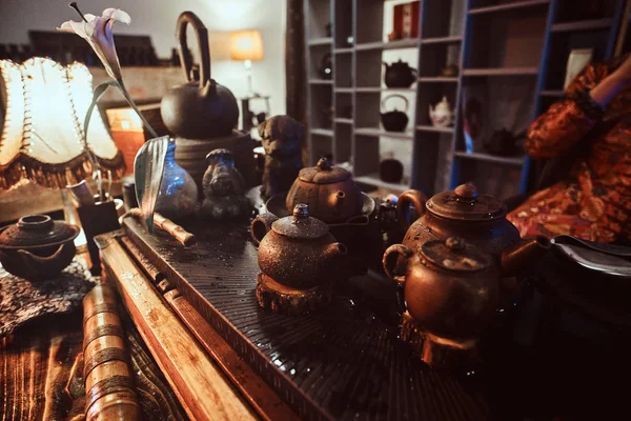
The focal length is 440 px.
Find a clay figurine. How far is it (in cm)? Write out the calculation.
Location: (281, 154)
Edges: (276, 194), (284, 116)
Apparent span = √((284 − 276)² + (194 − 116)²) = 78 px
Physical span ≈ 13.8 cm
Depth = focal length × physical span ÷ apparent span = 440 × 13.8 ÷ 78 = 77.8 cm
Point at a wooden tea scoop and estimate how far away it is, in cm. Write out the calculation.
Location: (167, 227)
Edges: (130, 208), (196, 242)
Apparent span = √((196 − 130)² + (242 − 208)²) = 74 px
Physical span ≈ 9.9 cm
Depth = focal length × physical span ÷ apparent span = 440 × 9.9 ÷ 74 = 58.9 cm
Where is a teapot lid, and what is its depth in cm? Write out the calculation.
Location: (466, 204)
Edges: (427, 201), (505, 208)
Apparent span = √((505 − 427)² + (208 − 201)²) = 78 px
Physical span ≈ 7.6 cm
Depth = focal length × physical span ÷ apparent span = 440 × 7.6 ÷ 78 = 42.9 cm
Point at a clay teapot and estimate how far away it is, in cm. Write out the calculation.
Location: (463, 221)
Edges: (397, 206), (549, 242)
Apparent span = √((549 − 397)² + (242 − 206)²) = 156 px
Physical span ≈ 15.2 cm
Depth = focal length × physical span ÷ apparent span = 440 × 15.2 ÷ 156 = 42.9 cm
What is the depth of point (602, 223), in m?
0.767
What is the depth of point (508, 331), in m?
0.443
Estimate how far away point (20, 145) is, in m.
0.620
